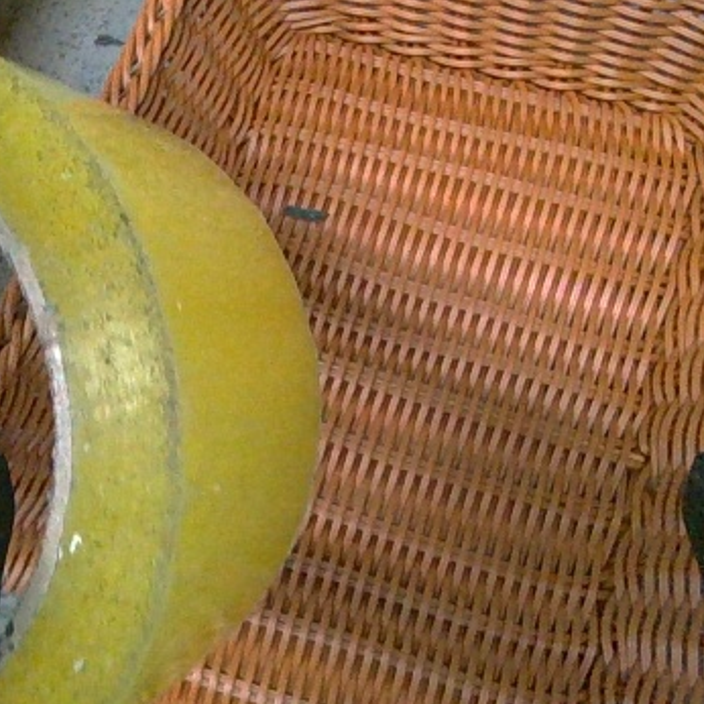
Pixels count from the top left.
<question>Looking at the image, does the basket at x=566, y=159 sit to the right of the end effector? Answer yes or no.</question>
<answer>Yes</answer>
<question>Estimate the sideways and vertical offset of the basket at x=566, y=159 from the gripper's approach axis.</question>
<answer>Right: 4.1 in / down: 1.6 in</answer>
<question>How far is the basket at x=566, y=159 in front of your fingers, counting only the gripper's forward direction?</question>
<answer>8.5 in</answer>
